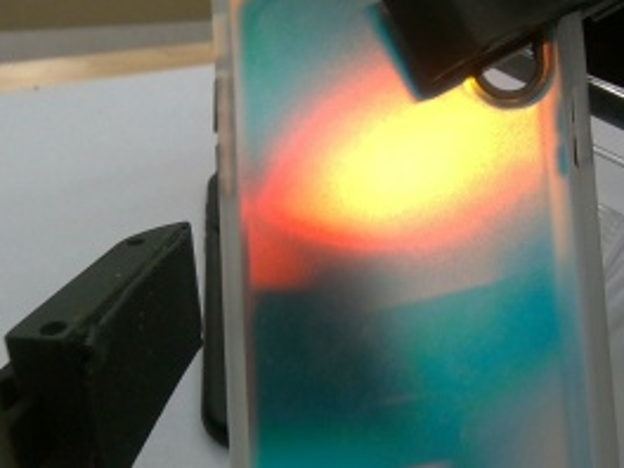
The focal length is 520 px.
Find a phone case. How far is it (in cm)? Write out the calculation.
Position in the image: (419, 412)
Endpoints: (223, 249), (597, 232)
Size in pixels = √((597 - 223)² + (249 - 232)²) = 374 px
Actual size ≈ 7.3 cm
Depth = focal length · actual size / size in pixels = 520 · 7.3 / 374 = 10.1 cm
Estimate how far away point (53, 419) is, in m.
0.063
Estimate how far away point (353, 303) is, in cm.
9.7
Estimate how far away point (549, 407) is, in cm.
9.8
